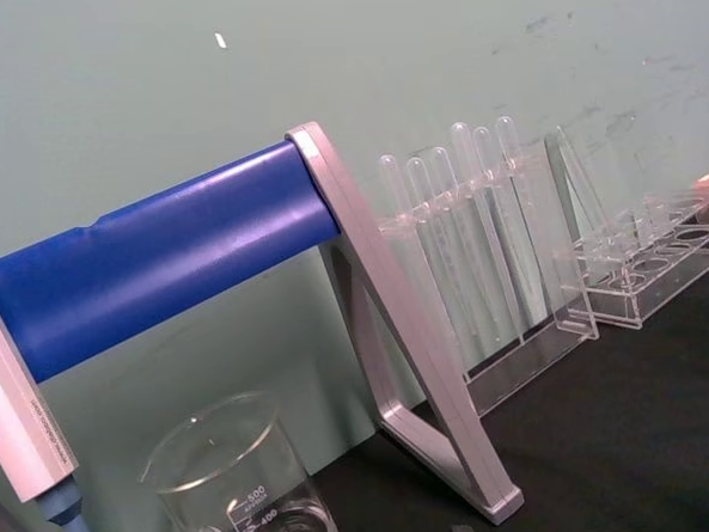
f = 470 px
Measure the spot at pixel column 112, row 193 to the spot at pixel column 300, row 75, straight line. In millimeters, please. Somewhere around 192 millimeters.
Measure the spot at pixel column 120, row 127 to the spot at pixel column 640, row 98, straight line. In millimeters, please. Somewhere around 611 millimeters.
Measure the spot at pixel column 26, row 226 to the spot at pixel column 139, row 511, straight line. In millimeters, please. Somewhere around 254 millimeters.
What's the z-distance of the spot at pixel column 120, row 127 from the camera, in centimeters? Estimated at 37.1 centimeters.
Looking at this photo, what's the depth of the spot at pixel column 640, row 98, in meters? 0.602 meters or so.
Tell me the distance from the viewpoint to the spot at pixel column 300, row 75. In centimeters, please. It's roughly 42.5 centimeters from the lens.
